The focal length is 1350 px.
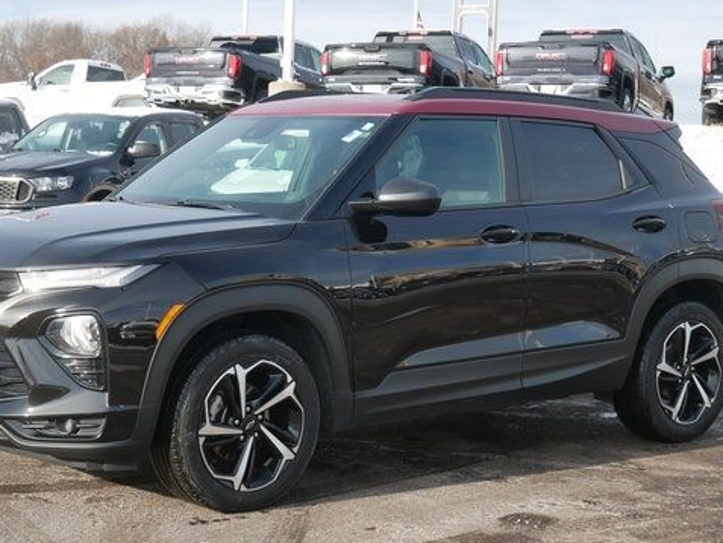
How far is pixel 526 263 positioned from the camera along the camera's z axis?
6348 millimetres

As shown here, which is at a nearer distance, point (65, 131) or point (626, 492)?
point (626, 492)

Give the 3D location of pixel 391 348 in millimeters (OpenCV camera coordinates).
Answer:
(131, 331, 5827)

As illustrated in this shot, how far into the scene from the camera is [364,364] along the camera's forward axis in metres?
5.74

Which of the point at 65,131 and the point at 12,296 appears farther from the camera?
the point at 65,131

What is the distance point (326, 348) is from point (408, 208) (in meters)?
0.68

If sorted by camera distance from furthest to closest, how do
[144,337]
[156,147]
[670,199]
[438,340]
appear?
[156,147] > [670,199] > [438,340] > [144,337]

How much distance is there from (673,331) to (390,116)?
2058 mm

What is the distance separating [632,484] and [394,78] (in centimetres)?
1630

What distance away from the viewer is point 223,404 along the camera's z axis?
5378 mm

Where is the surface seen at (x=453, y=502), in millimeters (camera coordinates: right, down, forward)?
(396, 990, 5784)

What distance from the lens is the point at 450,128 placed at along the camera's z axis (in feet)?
20.8

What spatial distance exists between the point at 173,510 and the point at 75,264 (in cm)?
112

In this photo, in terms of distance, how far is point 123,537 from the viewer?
5099 mm

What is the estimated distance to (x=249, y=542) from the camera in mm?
5093

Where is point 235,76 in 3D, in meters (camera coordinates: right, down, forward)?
(-2.34, -3.62, 24.99)

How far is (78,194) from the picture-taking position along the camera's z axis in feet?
47.0

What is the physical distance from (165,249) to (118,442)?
0.77 metres

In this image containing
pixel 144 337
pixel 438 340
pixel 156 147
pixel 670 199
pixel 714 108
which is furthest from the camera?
pixel 714 108

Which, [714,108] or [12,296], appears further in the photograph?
[714,108]

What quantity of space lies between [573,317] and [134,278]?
241 centimetres

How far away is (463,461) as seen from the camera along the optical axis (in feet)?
21.6

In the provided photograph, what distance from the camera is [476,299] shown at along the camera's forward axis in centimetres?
613
